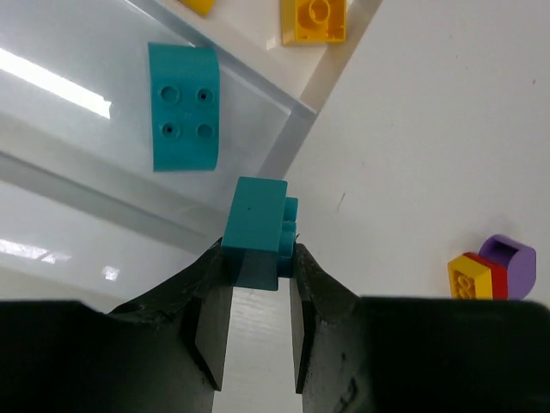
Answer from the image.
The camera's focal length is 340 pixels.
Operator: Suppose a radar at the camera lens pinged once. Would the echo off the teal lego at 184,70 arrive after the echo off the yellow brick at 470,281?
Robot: no
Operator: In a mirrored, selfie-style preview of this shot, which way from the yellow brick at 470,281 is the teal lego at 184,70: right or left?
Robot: right
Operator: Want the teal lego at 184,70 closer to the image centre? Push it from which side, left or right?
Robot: left
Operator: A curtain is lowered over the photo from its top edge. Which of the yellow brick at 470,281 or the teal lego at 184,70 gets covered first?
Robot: the teal lego
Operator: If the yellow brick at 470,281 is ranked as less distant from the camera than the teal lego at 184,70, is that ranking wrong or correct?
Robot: wrong
